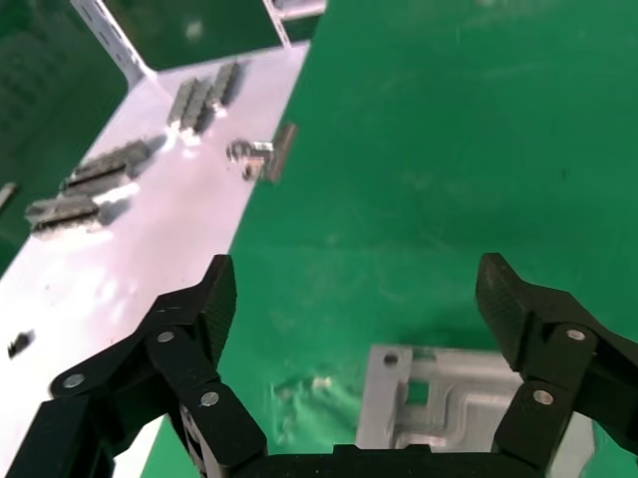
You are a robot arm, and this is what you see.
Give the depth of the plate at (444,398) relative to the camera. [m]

Around 0.241 m

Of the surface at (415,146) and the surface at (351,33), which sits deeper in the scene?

The surface at (351,33)

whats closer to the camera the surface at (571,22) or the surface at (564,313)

The surface at (564,313)

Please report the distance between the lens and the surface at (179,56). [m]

Around 2.753 m

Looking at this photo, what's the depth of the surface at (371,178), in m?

Around 0.364 m

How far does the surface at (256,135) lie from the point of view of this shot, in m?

Around 0.650 m

